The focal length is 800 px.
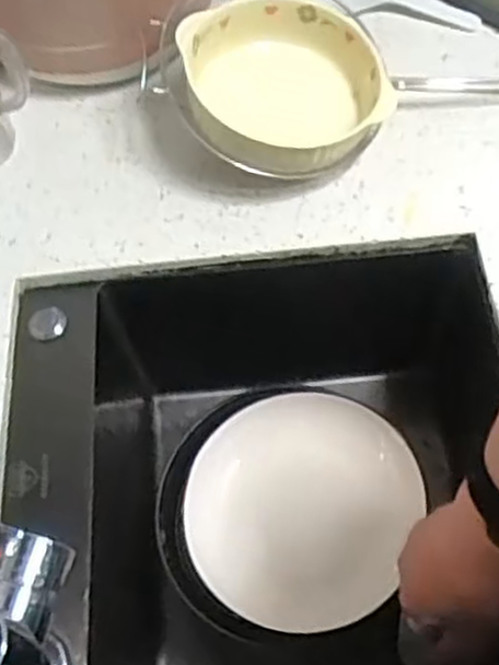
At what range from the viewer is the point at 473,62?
2.422 ft

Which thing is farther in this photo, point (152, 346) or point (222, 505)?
point (152, 346)

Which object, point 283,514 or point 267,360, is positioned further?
point 267,360

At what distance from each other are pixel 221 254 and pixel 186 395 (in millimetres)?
207

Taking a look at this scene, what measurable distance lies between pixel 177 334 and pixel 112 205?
0.485ft

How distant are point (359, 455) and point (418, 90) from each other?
33.1cm

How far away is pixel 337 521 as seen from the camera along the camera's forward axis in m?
0.639

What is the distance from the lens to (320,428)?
2.133ft

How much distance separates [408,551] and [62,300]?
1.074ft

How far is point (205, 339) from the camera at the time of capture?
0.772 m

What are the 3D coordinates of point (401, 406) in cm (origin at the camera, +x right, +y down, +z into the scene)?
(15.3, 7.4, 80.6)

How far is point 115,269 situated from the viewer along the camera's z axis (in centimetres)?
64.5

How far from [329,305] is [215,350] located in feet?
0.391

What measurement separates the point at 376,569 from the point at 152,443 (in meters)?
0.261

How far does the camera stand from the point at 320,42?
69.5 centimetres

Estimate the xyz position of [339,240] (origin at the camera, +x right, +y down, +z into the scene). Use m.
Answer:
(0.073, -0.075, 0.644)

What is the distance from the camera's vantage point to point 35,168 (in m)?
0.706

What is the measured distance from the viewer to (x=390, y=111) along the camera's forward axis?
2.354 feet

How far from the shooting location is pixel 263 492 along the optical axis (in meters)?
0.642

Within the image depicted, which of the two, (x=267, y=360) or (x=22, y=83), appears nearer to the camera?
(x=22, y=83)

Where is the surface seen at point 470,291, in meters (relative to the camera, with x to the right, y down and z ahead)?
(0.210, -0.039, 0.756)
